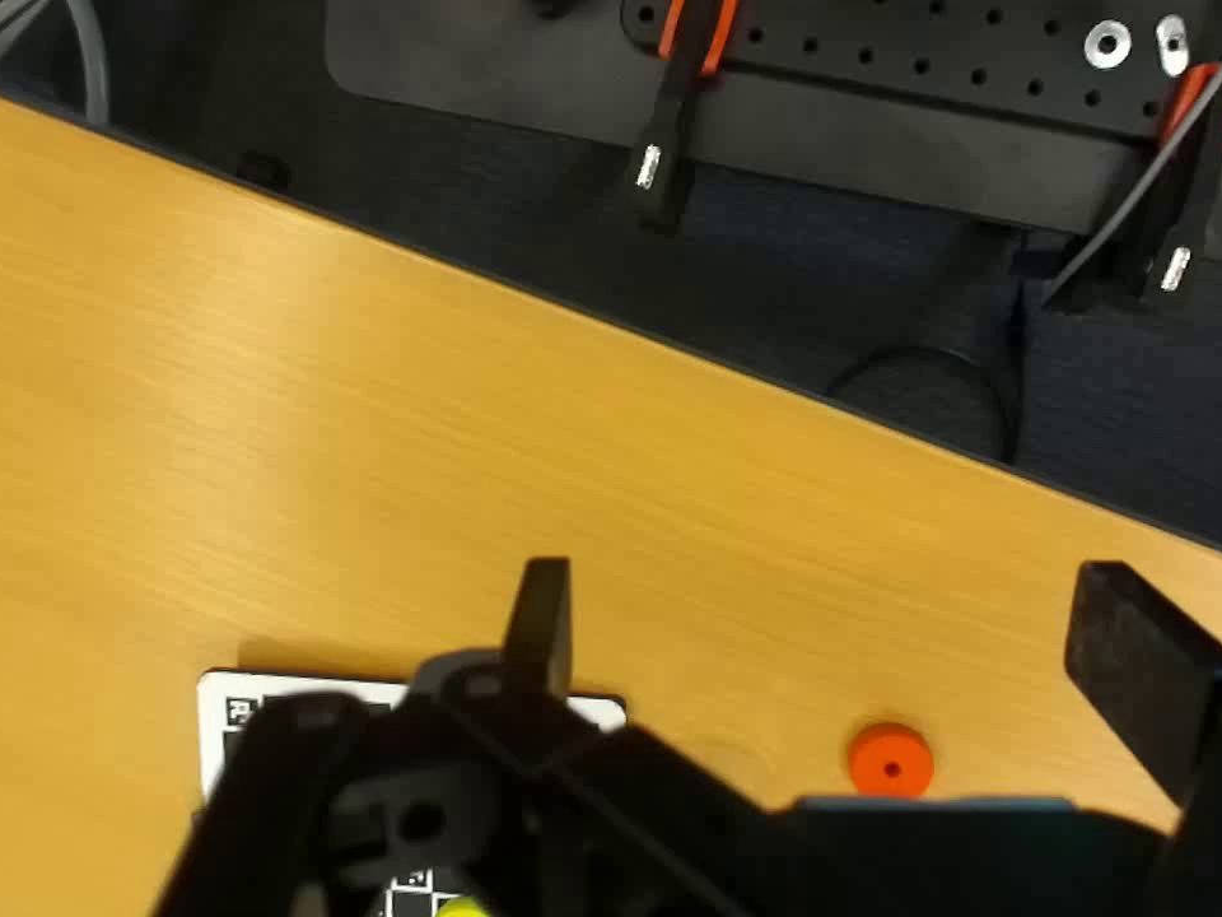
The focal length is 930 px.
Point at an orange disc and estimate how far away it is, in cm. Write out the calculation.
Location: (891, 759)
Opposite edges: (845, 760), (933, 760)
Size in the image = 933 - 845 = 88 px
Physical size ≈ 3.8 cm
Depth = focal length × physical size / size in the image = 930 × 3.8 / 88 = 40.2 cm
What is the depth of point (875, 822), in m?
0.094
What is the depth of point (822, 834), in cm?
8.8
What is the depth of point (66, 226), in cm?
41.8
